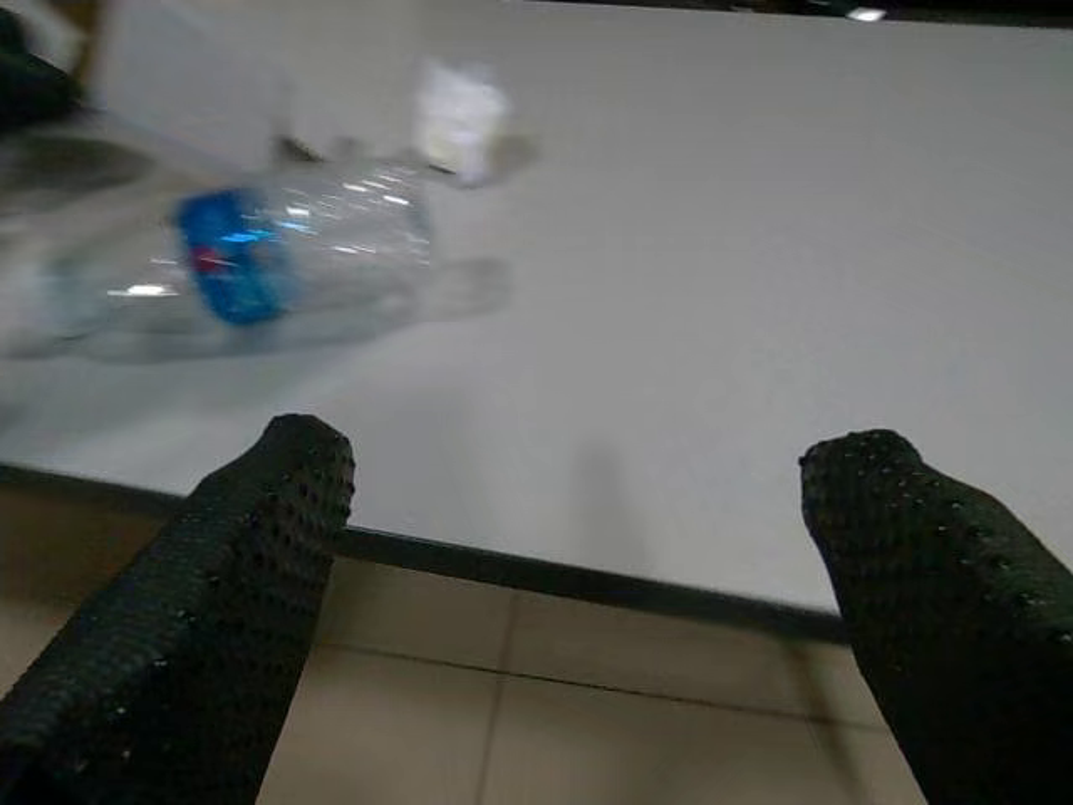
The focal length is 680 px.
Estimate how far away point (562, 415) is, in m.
0.233
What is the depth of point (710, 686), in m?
0.810
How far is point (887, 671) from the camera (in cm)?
7.7
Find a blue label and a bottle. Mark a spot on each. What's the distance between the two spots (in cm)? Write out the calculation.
Blue label: at (237, 252), depth ≈ 24.6 cm
Bottle: at (307, 255), depth ≈ 26.3 cm
Difference in the image plane ≈ 2.0 cm
Depth difference = 26.3 − 24.6 = 1.7 cm
Straight-line distance = √(difference in the image plane² + depth difference²) = √(2.0² + 1.7²) = 2.6 cm
